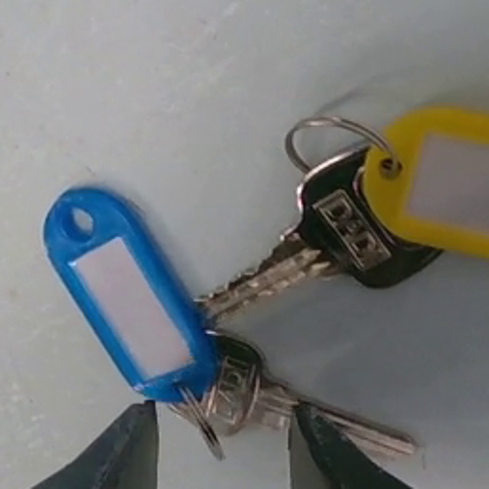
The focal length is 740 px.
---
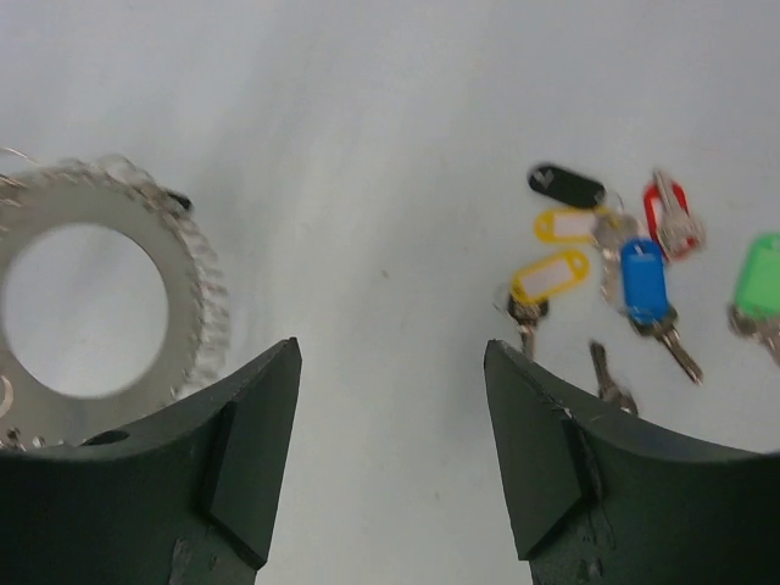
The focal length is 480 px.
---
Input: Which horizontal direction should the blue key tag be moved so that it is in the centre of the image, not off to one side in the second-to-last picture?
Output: right
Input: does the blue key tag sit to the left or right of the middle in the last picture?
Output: right
